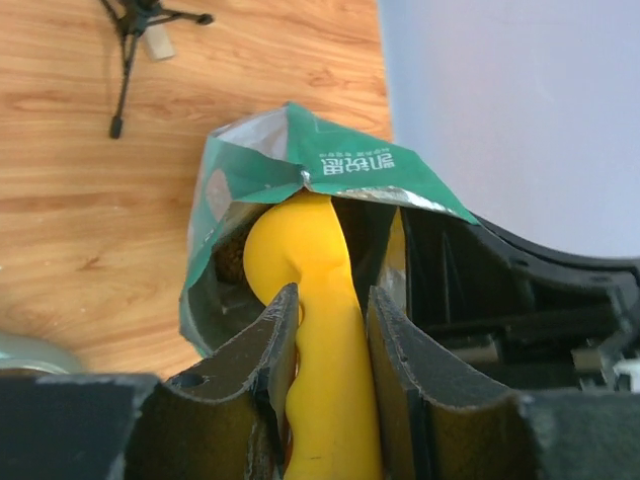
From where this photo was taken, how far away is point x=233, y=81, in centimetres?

Roughly 56.0 centimetres.

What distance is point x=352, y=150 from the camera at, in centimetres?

The depth is 25.1 centimetres.

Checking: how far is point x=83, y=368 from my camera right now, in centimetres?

Close to 42.1 centimetres.

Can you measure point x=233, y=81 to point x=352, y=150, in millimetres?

Best guess: 367 millimetres.

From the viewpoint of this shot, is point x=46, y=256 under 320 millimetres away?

No

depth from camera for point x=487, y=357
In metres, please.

Estimated at 0.183 metres.

